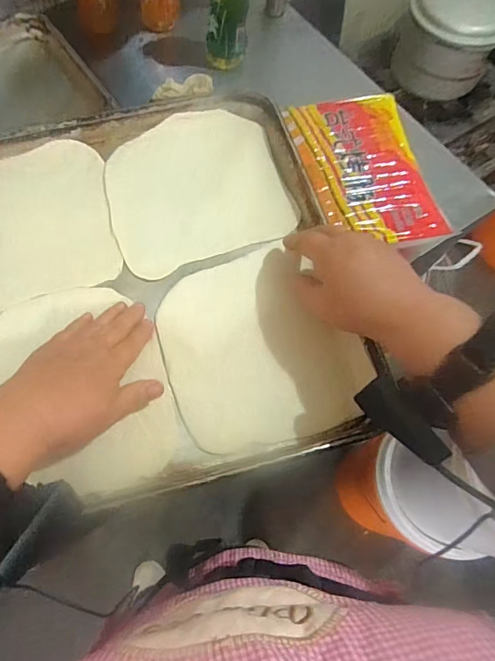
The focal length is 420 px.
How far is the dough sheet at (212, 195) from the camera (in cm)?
46.1
